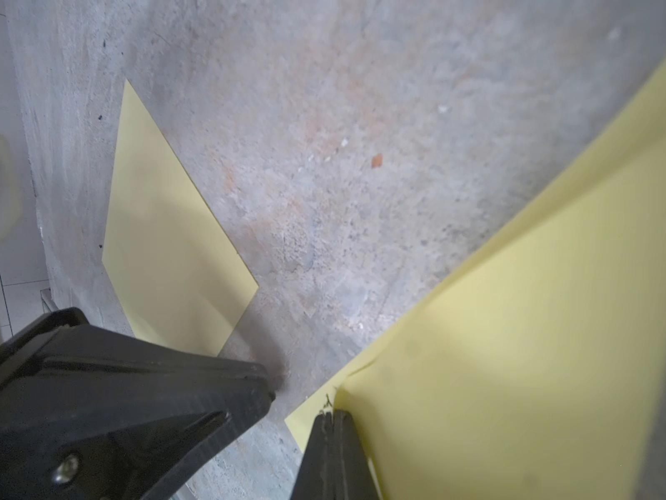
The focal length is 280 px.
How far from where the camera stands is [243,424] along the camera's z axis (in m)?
0.12

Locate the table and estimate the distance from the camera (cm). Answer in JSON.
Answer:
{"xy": [443, 192], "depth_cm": 7.0}

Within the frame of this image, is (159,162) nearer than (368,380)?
No

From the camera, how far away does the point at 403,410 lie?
8.0cm

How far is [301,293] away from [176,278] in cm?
9.8

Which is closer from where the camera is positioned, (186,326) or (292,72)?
(292,72)

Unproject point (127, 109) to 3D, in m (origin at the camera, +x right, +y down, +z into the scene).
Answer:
(-0.123, -0.078, 0.170)

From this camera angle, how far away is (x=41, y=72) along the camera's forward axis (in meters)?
0.27

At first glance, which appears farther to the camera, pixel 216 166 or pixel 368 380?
pixel 216 166

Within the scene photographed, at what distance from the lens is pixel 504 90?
0.06 meters

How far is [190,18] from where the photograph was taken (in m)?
0.12

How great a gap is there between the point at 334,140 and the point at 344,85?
14 millimetres

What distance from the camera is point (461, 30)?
6.4 centimetres

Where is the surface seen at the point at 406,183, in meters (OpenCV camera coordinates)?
(0.019, -0.016, 0.075)

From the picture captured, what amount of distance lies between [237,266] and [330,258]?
2.05 inches

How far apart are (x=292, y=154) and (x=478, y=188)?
0.06m

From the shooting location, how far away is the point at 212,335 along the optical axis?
0.14 meters

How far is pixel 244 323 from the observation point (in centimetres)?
12.6
